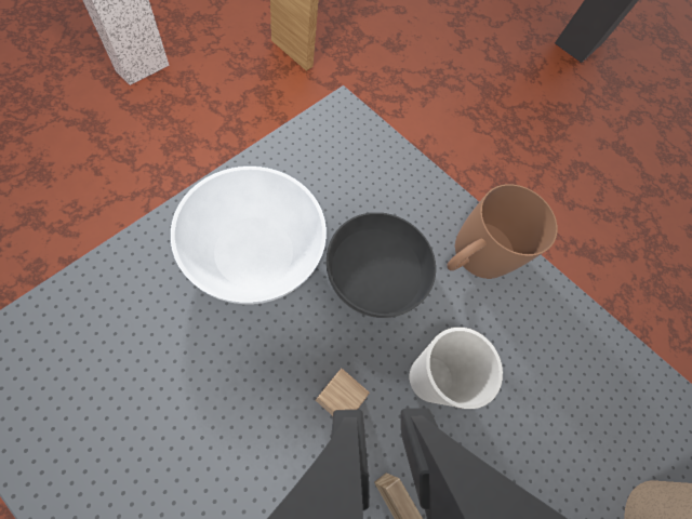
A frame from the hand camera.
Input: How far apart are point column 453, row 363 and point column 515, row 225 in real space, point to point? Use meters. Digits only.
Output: 0.191
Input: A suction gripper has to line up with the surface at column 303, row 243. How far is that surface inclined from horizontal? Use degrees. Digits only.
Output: 51
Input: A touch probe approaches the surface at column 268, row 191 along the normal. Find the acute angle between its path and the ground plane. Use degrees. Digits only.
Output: 29
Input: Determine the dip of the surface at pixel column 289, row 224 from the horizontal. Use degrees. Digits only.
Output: 47
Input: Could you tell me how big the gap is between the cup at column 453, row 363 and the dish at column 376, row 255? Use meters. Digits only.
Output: 0.043
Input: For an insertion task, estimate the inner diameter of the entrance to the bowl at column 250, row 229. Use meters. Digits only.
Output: 0.144
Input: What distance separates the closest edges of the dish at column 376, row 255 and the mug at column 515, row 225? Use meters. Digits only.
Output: 0.012
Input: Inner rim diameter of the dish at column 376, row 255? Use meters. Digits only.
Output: 0.119
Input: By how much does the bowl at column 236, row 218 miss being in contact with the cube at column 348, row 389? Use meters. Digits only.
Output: 0.088
